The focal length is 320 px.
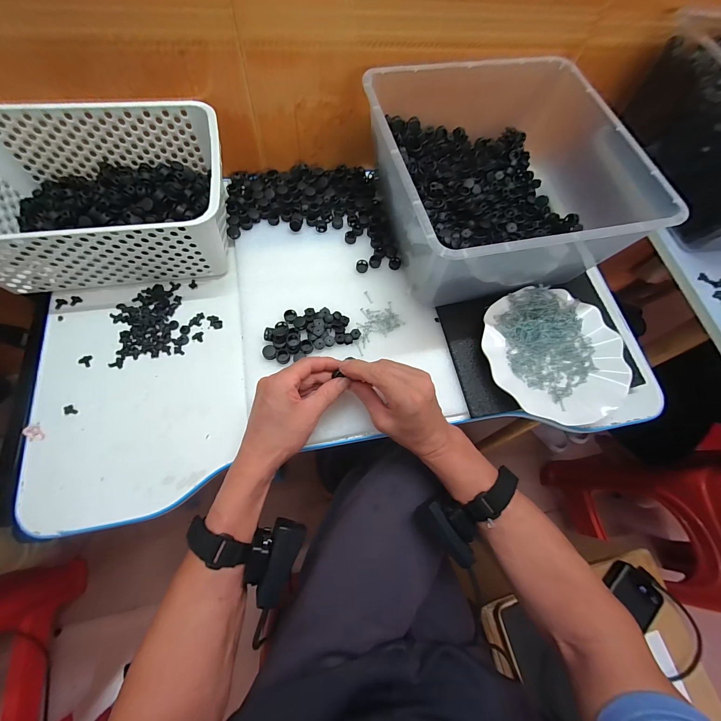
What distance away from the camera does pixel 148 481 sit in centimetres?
35.1

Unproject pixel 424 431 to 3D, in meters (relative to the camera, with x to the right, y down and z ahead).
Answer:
(0.066, 0.074, 0.334)

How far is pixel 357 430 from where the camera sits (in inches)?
15.38

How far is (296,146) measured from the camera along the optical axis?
49.9 centimetres

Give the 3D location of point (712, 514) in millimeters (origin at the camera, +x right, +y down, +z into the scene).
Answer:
(673, 294, 612)

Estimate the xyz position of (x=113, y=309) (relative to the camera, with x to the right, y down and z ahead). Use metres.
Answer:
(-0.322, -0.067, 0.419)

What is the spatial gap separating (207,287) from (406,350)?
290mm

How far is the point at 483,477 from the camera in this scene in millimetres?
341

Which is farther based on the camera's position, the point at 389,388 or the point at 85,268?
the point at 85,268

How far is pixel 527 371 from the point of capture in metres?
0.413

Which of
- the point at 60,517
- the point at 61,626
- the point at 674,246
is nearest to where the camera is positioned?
the point at 60,517

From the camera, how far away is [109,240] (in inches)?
13.84

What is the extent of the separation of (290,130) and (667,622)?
96.6 centimetres

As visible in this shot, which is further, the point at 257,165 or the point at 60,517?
the point at 257,165

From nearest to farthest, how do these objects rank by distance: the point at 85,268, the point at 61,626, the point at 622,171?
the point at 85,268 < the point at 622,171 < the point at 61,626

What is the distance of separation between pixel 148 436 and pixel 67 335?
0.173 metres

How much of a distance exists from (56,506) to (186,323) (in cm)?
23.6

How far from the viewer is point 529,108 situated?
0.509 meters

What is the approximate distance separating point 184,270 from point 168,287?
0.039m

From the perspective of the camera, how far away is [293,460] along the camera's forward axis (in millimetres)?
1050

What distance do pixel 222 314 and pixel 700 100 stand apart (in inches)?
26.42

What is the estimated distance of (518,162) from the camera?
1.703 ft
